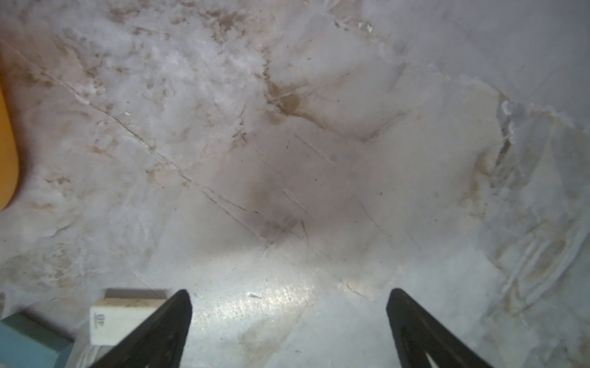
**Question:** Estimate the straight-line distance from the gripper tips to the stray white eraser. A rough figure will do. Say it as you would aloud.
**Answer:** Twelve centimetres.

